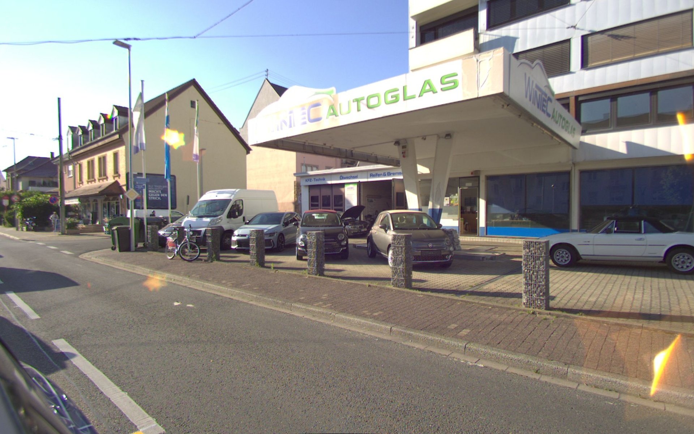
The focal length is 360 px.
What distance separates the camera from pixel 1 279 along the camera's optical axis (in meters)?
9.01

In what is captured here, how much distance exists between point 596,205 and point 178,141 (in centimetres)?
3031

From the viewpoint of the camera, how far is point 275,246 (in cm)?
1278

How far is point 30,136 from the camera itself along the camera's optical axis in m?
23.9

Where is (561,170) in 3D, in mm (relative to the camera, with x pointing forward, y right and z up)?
(14774, 8991, 1812)

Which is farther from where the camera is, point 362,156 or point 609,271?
point 362,156

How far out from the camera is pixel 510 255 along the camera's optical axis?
11.8 metres

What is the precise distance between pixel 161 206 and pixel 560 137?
1141 inches

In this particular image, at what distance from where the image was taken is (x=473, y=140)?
13322mm

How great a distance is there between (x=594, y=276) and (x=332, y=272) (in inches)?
229

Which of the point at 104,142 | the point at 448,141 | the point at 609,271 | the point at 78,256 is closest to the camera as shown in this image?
the point at 609,271

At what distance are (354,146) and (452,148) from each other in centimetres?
396

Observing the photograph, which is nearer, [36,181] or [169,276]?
[169,276]

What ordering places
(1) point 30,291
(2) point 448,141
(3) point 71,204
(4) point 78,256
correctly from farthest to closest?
(3) point 71,204 > (4) point 78,256 > (2) point 448,141 > (1) point 30,291

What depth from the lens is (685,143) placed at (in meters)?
11.9

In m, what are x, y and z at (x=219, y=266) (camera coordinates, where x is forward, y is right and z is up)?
(10.45, -3.52, -1.41)

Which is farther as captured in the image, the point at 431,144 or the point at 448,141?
the point at 431,144

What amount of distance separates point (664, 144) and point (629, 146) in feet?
3.04

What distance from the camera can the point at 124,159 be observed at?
28.2m

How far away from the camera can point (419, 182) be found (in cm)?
1300

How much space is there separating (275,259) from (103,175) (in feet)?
92.8

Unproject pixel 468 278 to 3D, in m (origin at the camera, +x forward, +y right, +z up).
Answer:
(7.90, 2.78, -1.33)

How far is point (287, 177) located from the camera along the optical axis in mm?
42574
